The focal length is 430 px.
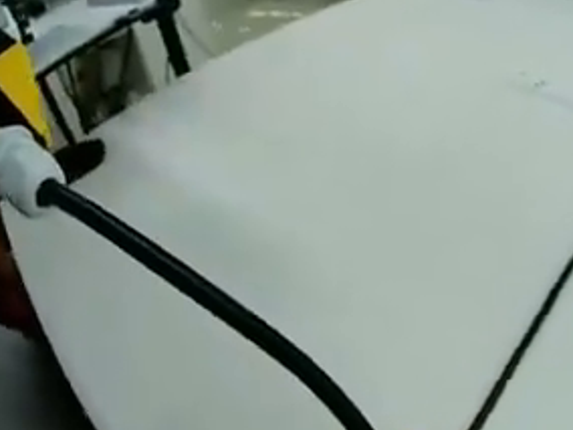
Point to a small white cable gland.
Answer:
(19, 168)

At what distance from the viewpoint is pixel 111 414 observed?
0.261 m

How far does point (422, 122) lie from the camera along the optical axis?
17.42 inches

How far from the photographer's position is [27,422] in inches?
9.82

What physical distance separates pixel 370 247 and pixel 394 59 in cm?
37.2

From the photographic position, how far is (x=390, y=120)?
457mm

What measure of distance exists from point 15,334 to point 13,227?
18.7cm

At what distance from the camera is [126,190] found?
0.463 m

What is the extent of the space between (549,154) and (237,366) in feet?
1.143

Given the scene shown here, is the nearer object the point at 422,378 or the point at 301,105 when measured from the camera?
the point at 422,378

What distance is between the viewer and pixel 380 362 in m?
0.252

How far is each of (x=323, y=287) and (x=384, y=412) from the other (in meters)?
0.106

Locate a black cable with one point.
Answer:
[218, 301]

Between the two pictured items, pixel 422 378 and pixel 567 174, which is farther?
pixel 567 174

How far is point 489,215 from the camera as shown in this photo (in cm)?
32.4

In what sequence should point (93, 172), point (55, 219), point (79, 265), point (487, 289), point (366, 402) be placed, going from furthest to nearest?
1. point (93, 172)
2. point (55, 219)
3. point (79, 265)
4. point (487, 289)
5. point (366, 402)

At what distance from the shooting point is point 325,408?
0.237m

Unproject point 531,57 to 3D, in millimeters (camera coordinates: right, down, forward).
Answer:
(355, -243, 530)

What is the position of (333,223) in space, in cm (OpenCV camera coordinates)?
(3.9, 0.7, 35.5)
